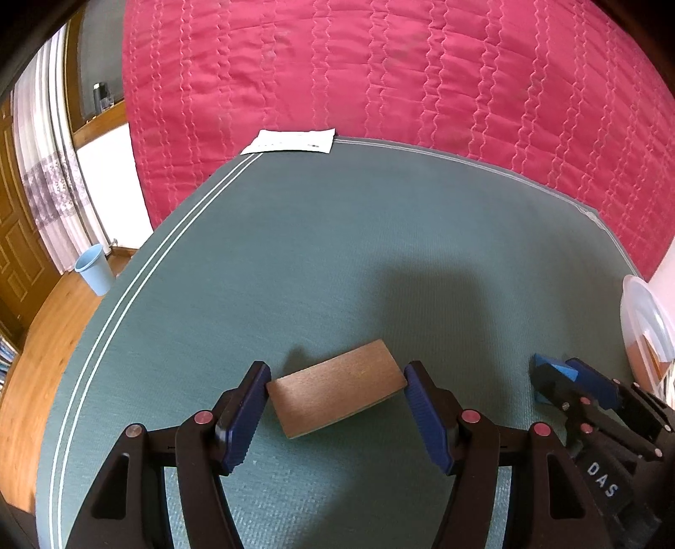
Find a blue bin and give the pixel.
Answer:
(95, 270)

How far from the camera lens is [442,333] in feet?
0.53

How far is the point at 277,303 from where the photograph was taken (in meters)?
0.17

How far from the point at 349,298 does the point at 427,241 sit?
9.9 centimetres

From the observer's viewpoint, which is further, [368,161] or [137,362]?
[368,161]

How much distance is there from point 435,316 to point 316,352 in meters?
0.08

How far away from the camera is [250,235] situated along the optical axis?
221mm

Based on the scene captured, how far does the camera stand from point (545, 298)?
0.18 metres

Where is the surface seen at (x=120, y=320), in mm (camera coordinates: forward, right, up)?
(153, -175, -19)

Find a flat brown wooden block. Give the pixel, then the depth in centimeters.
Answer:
[338, 387], 10.6 centimeters

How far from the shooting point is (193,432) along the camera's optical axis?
0.06m

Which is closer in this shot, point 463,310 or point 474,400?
point 474,400

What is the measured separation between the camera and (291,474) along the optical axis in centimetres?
10.5

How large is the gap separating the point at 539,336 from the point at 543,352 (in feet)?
0.05

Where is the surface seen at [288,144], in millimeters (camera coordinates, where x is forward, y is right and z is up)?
(369, -83, 249)

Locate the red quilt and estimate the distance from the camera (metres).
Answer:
(379, 76), 0.327 metres

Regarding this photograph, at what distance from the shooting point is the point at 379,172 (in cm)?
31.4

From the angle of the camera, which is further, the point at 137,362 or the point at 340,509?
the point at 137,362

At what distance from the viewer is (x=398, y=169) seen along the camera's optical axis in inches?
12.75

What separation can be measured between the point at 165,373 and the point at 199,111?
55.2cm

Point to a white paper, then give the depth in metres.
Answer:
(291, 142), 0.375 metres

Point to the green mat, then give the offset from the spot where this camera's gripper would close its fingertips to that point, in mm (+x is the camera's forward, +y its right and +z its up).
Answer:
(319, 253), offset (76, -15, 69)
